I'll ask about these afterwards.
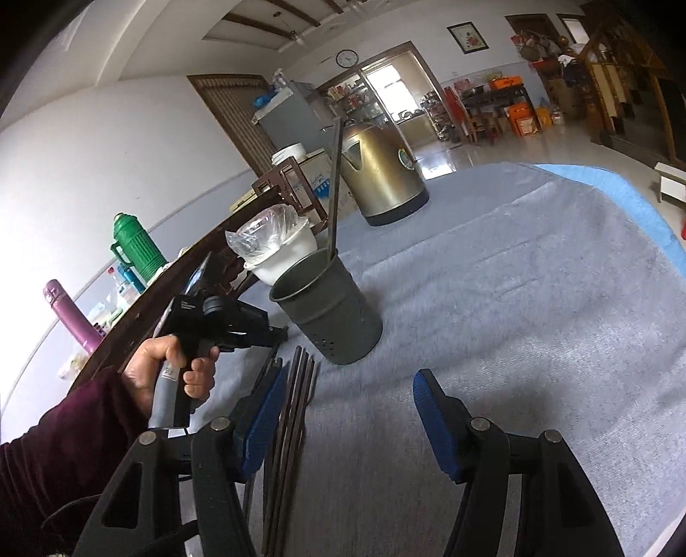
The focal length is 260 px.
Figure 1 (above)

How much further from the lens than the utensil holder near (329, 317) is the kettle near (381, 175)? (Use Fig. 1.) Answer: ~8.9 in
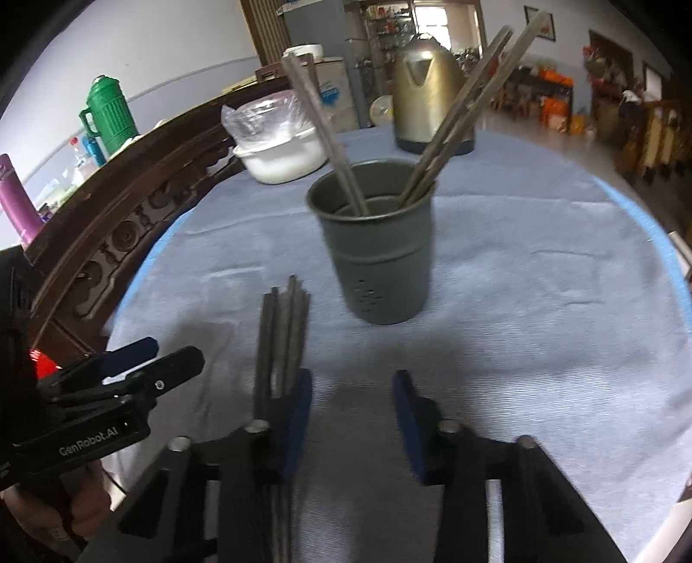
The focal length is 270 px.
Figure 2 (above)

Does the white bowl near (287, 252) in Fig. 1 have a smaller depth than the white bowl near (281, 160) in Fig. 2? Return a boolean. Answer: False
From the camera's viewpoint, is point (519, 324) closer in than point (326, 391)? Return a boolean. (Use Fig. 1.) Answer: True
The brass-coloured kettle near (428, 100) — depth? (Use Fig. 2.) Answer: ~12.4 in
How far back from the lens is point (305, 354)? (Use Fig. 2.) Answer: ~8.0 in
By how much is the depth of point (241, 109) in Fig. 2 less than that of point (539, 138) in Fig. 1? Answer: 72.6 in
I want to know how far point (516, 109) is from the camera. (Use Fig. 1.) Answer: ~92.1 in
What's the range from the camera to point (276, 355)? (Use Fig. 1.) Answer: ~14.2 in
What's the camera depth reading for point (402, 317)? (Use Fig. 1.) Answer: ~11.1 in
